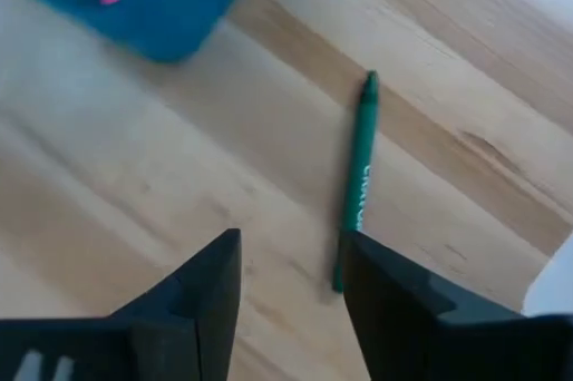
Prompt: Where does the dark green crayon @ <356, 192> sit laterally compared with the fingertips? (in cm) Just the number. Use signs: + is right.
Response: 2.8

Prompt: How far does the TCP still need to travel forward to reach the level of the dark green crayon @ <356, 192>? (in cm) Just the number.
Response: 3.8

